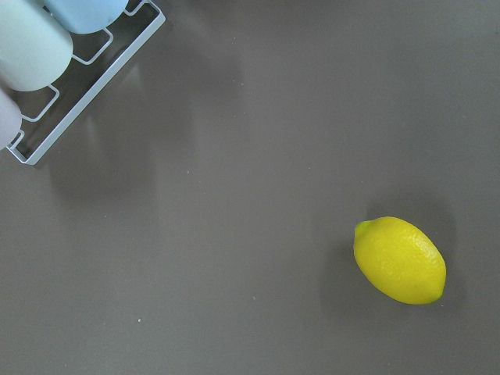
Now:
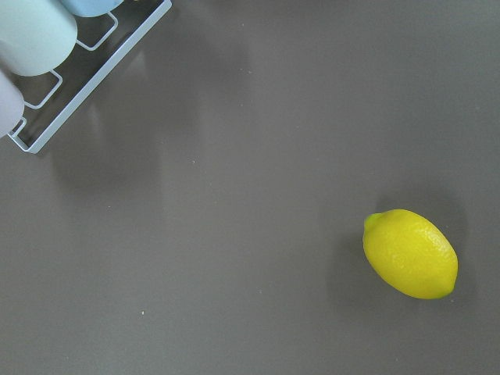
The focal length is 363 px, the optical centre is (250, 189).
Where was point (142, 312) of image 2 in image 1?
[139, 320]
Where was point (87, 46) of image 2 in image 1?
[83, 60]
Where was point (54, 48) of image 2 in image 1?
[50, 64]
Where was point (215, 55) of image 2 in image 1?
[208, 67]
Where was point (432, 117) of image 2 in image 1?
[420, 126]
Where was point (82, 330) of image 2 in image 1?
[79, 339]
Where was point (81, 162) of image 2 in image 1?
[78, 173]
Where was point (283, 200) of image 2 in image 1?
[276, 208]
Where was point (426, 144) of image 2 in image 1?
[414, 153]
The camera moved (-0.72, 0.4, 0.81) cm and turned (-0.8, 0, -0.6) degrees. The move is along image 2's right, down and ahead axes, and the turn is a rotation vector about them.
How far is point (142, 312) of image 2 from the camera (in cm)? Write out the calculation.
Same point in image 1: (139, 320)
Lens distortion: small
With the camera's turn undone = (139, 320) rotated by (0.8, 0, 0.6) degrees = (138, 313)
Shift in x = 138 - 142 = -4 px, too small to triangulate
Depth ≈ 38.0 cm
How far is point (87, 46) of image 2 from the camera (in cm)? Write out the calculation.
Same point in image 1: (83, 60)
Lens distortion: small
With the camera's turn undone = (83, 60) rotated by (0.8, 0, 0.6) degrees = (84, 53)
Shift in y = 53 - 46 = 7 px, too small to triangulate
Depth ≈ 39.9 cm
